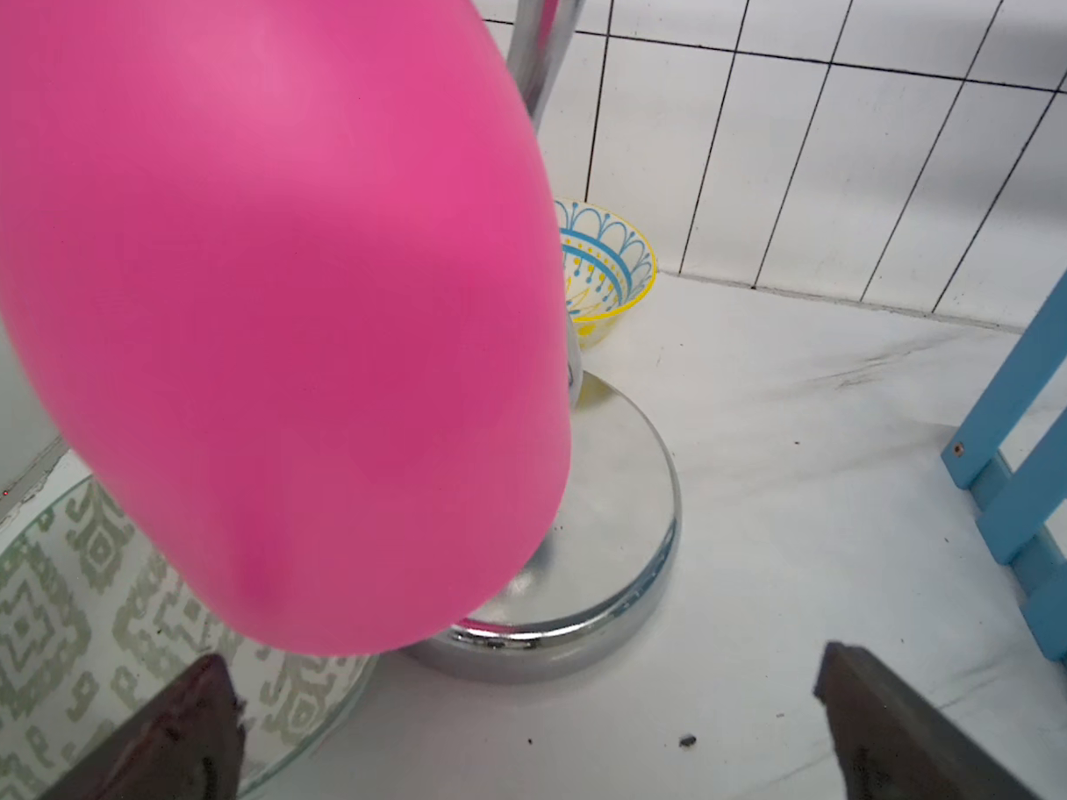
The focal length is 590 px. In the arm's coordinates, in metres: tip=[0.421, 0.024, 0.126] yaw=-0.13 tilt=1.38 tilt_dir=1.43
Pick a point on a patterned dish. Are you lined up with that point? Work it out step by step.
Patterned dish: at (27, 632)
Where the gripper would land if lowered vertically: below the image
Error right in the image ≈ -0.133 m
Error up in the image ≈ 0.039 m
Image right, in the arm's axes = (cos(yaw), sin(yaw)) = (cos(-0.13), sin(-0.13)) = (0.992, -0.130)
Image up, in the arm's axes = (-sin(yaw), cos(yaw)) = (0.130, 0.992)
Move = error right · image right + error up · image up = -0.133 · (0.992, -0.130) + 0.039 · (0.130, 0.992) = (-0.127, 0.056) m
Target = tip + move = (0.421, 0.024) + (-0.127, 0.056) = (0.294, 0.080) m
Length of the move = √((-0.127)² + 0.056²) = 0.139 m
Lined up (within 0.02 m)? 0.139 ≥ 0.02, so no
